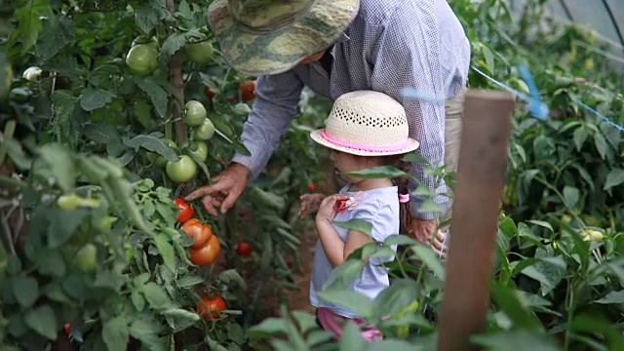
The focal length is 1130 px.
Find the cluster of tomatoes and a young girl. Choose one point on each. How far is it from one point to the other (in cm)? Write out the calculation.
Cluster of tomatoes: pixel (201, 253), depth: about 297.5 cm
Young girl: pixel (360, 198), depth: about 287.6 cm
Difference across the image: about 44.1 cm
Depth difference = 297.5 - 287.6 = 9.9 cm
Straight-line distance = sqrt(difference across the image^2 + depth difference^2) = sqrt(44.1^2 + 9.9^2) = 45.2 cm
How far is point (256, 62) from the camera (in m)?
2.78
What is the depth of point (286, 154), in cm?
397.2
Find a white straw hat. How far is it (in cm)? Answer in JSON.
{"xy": [367, 126], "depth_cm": 280.3}
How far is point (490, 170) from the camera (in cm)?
204.6
